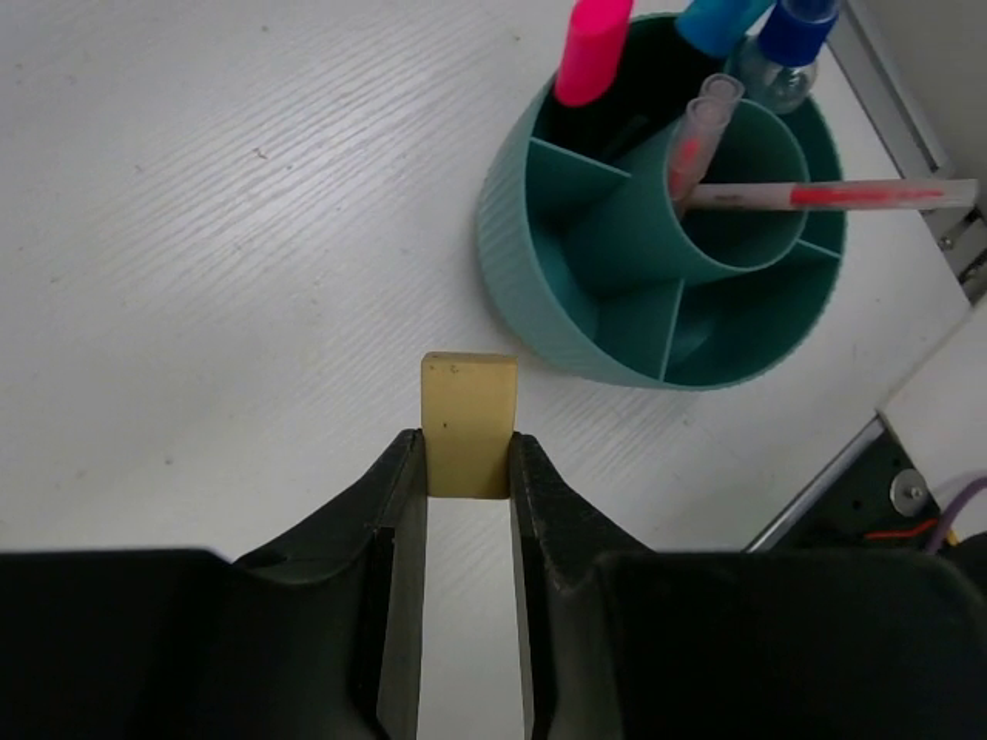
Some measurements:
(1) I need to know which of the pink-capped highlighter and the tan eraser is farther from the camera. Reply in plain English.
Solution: The more distant is the pink-capped highlighter.
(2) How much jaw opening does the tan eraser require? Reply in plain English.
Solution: 22 millimetres, roughly.
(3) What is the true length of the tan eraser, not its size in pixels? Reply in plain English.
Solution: around 35 millimetres
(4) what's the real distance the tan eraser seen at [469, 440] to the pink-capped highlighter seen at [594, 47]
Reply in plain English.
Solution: About 136 millimetres apart.
